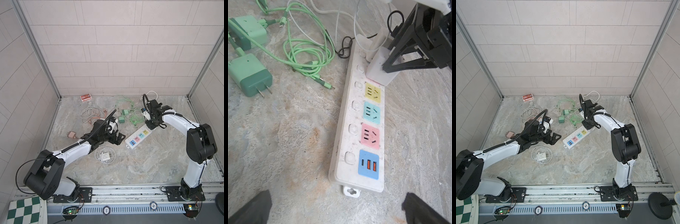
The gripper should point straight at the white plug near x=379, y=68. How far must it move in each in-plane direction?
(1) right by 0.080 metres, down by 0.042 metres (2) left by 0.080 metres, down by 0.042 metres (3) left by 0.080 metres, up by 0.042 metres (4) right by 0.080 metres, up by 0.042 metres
4
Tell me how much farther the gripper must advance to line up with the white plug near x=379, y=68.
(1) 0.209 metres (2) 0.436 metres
1
